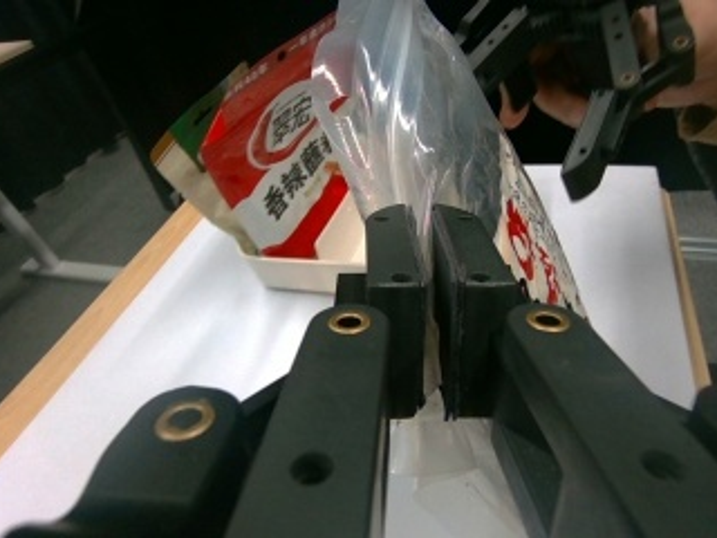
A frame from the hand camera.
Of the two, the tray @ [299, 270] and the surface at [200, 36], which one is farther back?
surface at [200, 36]
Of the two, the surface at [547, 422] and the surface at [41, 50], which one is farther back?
surface at [41, 50]
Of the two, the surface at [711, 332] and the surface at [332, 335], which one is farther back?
surface at [711, 332]
